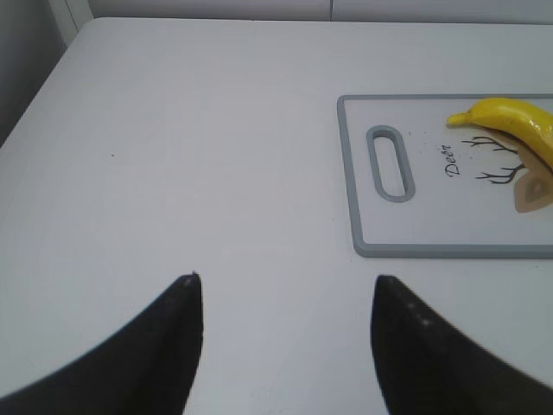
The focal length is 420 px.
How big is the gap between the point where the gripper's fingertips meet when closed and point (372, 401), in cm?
23.3

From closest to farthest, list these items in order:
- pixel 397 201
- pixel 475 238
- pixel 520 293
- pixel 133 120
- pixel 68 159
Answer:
pixel 520 293 → pixel 475 238 → pixel 397 201 → pixel 68 159 → pixel 133 120

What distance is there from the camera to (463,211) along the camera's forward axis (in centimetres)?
41.3

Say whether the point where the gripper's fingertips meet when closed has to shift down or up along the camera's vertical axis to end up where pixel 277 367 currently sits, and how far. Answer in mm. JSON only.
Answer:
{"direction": "down", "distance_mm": 100}

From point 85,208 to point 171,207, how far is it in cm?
8.5

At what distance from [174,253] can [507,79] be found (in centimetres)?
46.7

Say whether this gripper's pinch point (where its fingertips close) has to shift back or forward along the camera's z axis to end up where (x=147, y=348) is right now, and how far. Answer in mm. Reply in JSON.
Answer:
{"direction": "back", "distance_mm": 41}

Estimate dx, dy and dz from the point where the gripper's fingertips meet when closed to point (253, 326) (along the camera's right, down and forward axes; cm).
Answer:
(-2.3, 7.5, 22.8)

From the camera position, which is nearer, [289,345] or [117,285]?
[289,345]

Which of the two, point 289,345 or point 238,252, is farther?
point 238,252

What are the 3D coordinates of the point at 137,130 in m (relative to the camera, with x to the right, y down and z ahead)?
(-0.166, -0.076, 0.502)

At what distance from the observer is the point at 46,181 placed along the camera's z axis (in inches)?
17.83

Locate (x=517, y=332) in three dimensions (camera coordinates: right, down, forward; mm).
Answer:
(191, 110, 342)

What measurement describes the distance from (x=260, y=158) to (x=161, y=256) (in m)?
0.15

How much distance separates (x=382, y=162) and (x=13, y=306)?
37.4cm

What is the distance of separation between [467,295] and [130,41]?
0.56 m

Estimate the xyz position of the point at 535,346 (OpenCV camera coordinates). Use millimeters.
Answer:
(201, 118, 334)

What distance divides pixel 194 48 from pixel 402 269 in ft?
1.41

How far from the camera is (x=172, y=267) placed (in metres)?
0.38

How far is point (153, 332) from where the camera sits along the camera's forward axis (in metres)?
0.09

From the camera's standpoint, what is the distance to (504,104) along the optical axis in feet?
1.53

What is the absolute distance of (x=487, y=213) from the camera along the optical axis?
0.41 m

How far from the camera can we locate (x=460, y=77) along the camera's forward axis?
21.92 inches

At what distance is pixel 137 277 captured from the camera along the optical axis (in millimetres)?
378

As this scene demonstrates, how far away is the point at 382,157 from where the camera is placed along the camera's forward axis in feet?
1.52

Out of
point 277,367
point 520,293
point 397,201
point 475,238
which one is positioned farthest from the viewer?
point 397,201

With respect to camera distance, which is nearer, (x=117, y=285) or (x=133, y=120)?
(x=117, y=285)
